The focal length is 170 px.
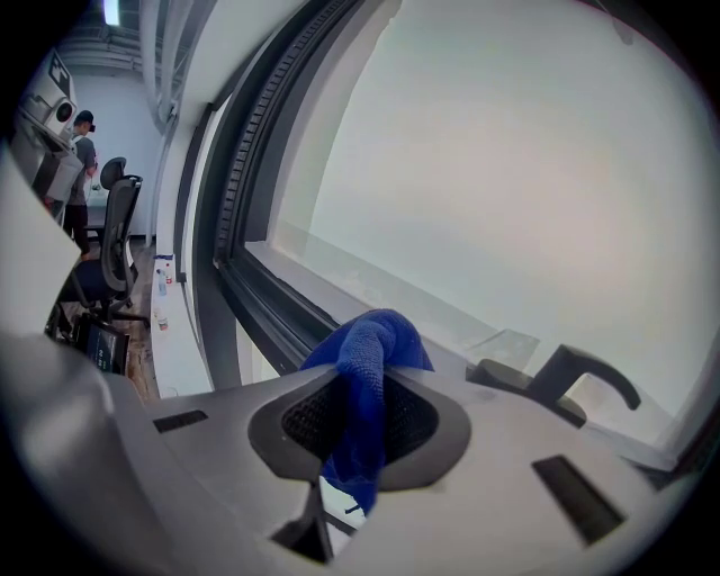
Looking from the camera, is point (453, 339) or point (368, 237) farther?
point (368, 237)

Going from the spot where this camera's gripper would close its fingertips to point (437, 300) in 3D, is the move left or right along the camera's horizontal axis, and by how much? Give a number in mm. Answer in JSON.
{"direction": "right", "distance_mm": 73}

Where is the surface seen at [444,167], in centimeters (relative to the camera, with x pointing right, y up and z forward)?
(7.4, 10.6, 12.8)

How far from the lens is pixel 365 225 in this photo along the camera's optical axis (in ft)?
0.58

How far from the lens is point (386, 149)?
0.15 metres

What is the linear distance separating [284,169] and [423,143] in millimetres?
210

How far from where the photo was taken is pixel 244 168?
0.19 meters

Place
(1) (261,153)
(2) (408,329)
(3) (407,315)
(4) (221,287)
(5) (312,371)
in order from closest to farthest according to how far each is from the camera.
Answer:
(5) (312,371) < (2) (408,329) < (3) (407,315) < (1) (261,153) < (4) (221,287)

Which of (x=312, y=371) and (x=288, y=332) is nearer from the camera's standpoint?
(x=312, y=371)

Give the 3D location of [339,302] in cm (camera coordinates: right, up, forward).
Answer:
(-2.5, -1.9, 17.5)

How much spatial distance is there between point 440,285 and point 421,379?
0.291 ft

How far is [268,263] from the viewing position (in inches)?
7.99

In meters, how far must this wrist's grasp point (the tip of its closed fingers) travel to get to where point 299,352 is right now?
0.05

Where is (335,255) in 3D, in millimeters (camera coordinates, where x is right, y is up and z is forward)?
(-33, 33, 201)

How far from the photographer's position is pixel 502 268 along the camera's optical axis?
11.5 centimetres

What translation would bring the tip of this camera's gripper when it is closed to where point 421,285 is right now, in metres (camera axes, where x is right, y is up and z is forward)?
(0.060, 0.052, 0.046)

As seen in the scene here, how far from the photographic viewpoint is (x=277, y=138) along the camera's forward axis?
0.623 ft

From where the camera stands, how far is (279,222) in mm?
254

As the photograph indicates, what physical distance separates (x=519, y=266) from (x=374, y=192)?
152 mm

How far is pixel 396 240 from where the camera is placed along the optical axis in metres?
0.16

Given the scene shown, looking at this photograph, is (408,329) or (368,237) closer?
(408,329)

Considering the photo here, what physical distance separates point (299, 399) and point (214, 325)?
0.35 metres

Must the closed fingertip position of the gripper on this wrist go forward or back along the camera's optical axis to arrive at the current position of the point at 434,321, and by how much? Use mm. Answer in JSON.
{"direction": "forward", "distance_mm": 42}

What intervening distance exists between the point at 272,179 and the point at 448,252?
0.865ft

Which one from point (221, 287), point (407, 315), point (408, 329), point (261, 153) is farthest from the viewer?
point (221, 287)

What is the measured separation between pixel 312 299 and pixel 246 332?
0.452ft

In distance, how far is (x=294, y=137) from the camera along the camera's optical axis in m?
0.21
